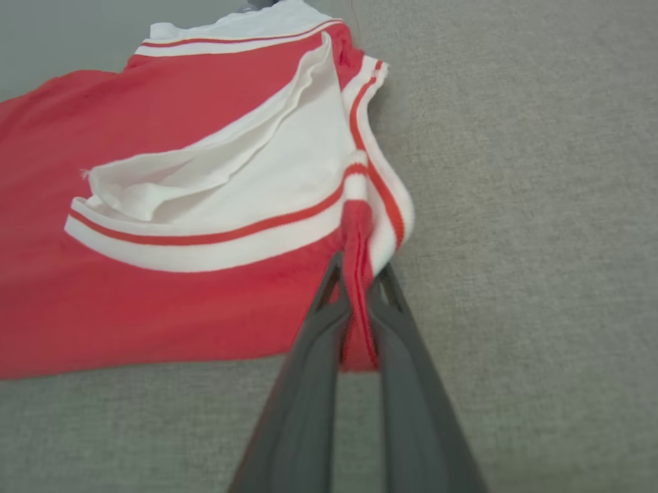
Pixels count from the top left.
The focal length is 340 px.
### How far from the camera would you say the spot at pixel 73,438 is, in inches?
5.8in

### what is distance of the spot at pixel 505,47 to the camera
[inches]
7.3in

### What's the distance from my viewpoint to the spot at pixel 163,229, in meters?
0.162m

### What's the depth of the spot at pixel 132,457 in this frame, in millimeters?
138mm

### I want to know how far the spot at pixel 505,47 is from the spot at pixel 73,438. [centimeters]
29.4cm

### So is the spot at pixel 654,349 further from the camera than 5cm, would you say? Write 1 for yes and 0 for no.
1

